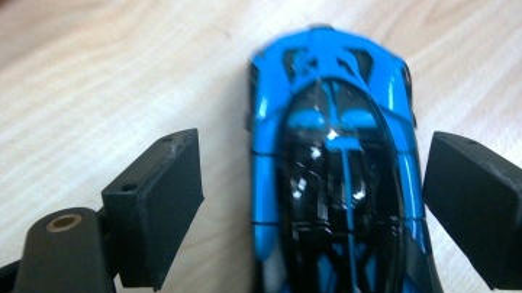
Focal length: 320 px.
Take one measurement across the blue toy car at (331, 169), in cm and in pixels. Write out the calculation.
Physical size ≈ 5.9 cm
Opposite edges: (252, 171), (419, 168)
Apparent size = √((419 − 252)² + (171 − 168)²) = 167 px
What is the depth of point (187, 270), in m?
0.13
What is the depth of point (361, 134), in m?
0.11
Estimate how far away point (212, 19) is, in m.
0.16
